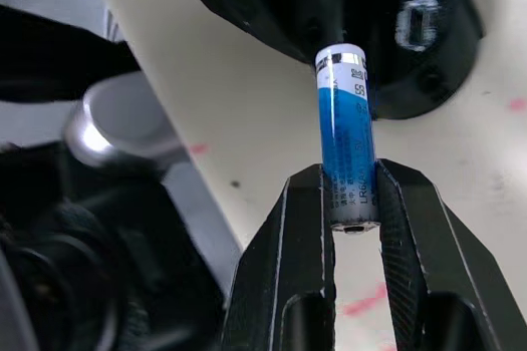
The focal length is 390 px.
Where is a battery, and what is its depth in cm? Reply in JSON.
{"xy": [345, 133], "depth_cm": 9.7}
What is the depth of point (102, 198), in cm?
28.6
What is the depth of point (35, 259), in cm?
22.1
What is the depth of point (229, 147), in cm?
17.3
